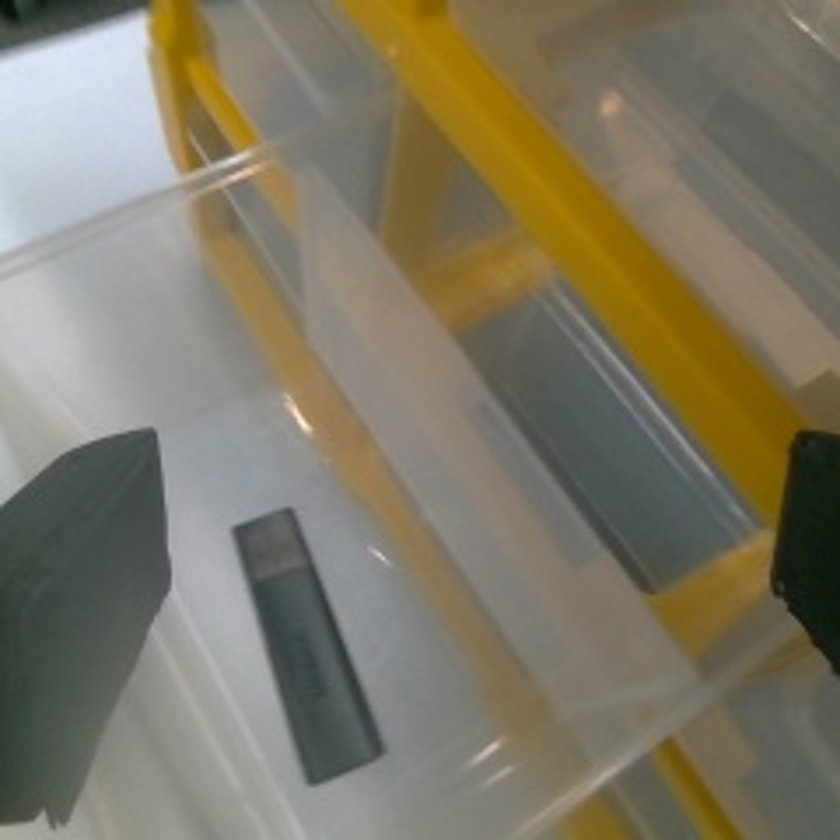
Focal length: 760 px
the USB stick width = 1.6 cm
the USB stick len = 6.1 cm
